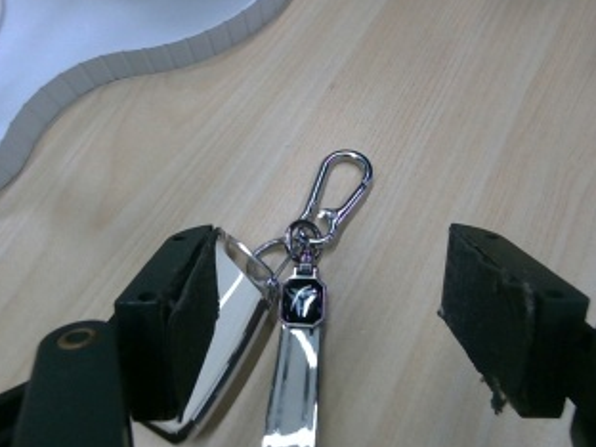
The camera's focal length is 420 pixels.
farther target (the spot at pixel (165,56), the spot at pixel (512,283)):
the spot at pixel (165,56)
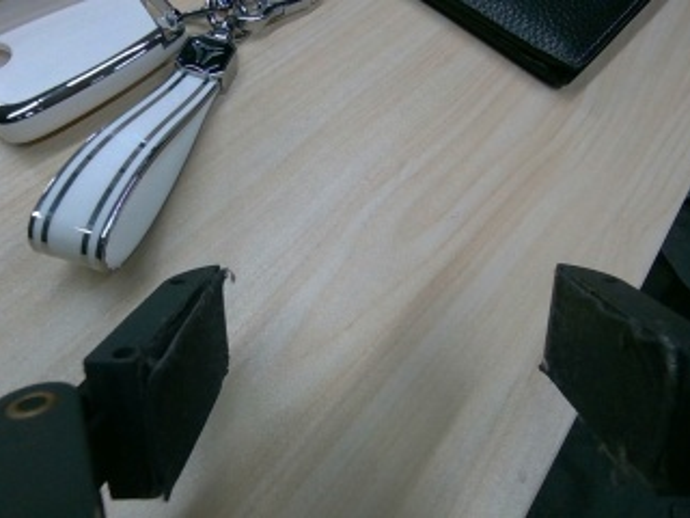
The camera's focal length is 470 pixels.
farther target (the spot at pixel (65,471), the spot at pixel (574,365)):
the spot at pixel (574,365)
